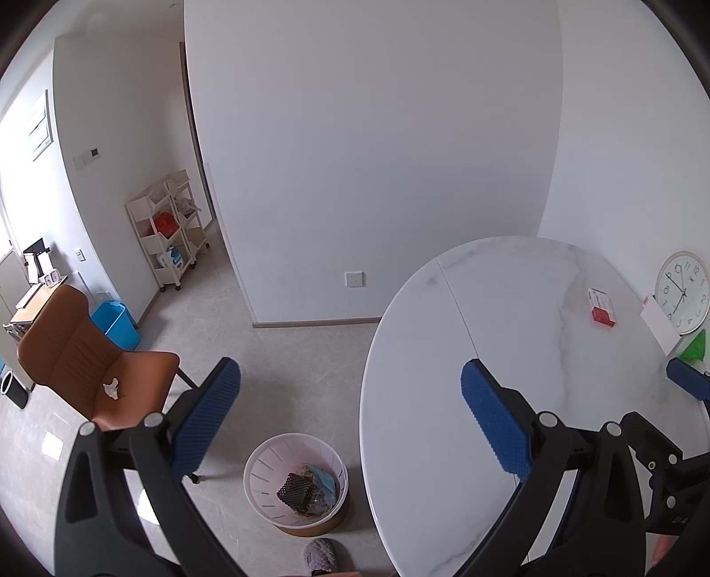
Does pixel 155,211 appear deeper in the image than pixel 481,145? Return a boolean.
true

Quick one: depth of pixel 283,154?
~1.006 metres

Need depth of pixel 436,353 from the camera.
~0.528 metres

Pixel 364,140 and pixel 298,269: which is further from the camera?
pixel 298,269

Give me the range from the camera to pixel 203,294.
~1.961 metres

